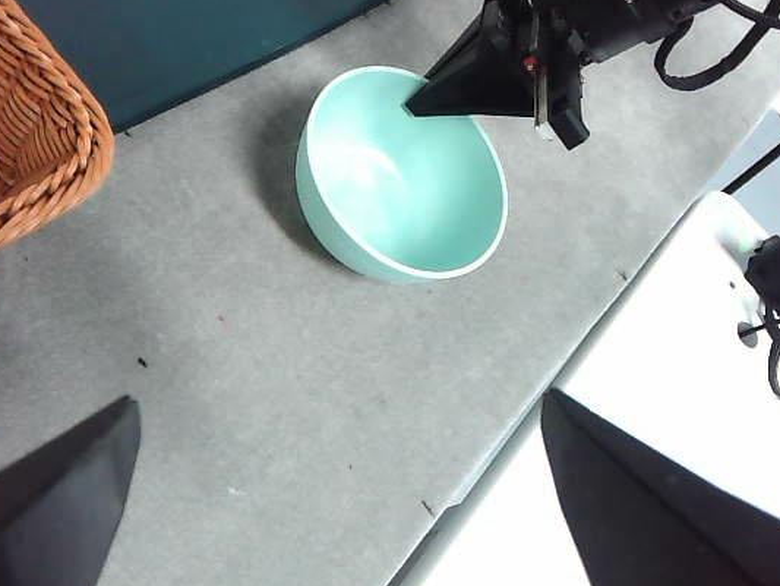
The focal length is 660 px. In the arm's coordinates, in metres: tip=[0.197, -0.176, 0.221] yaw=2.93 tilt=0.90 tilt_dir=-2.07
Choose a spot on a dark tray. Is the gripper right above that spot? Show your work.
Dark tray: at (155, 2)
Going straight down, the gripper lands at: (192, 525)
Gap right in the image ≈ -0.052 m
Gap up in the image ≈ 0.276 m
Image right, in the arm's axes = (cos(yaw), sin(yaw)) = (cos(2.93), sin(2.93)) = (-0.978, 0.210)
Image up, in the arm's axes = (-sin(yaw), cos(yaw)) = (-0.210, -0.978)
Move = gap right · image right + gap up · image up = -0.052 · (-0.978, 0.210) + 0.276 · (-0.210, -0.978) = (-0.007, -0.281) m
Target = tip + move = (0.197, -0.176) + (-0.007, -0.281) = (0.190, -0.457) m
Length of the move = √((-0.007)² + (-0.281)²) = 0.281 m
Lined up (within 0.02 m)? 0.281 ≥ 0.02, so no
